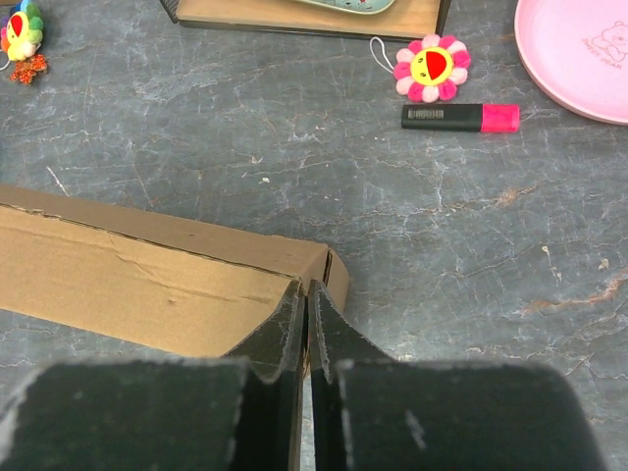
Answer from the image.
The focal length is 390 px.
distance left right from fingers to the flower charm near (430, 69), in inches? 4.6 inches right
What is the distance between the camera and the flower charm near (430, 69), in inches? 14.5 inches
Approach-axis distance from fingertips to the box near (406, 20), please. (Unit: inches) 13.2 inches
Horizontal alignment with the box near (406, 20) requires moving which way, left or right? right
How much space is there between your fingertips and the pink marker, in inches? 11.2 inches
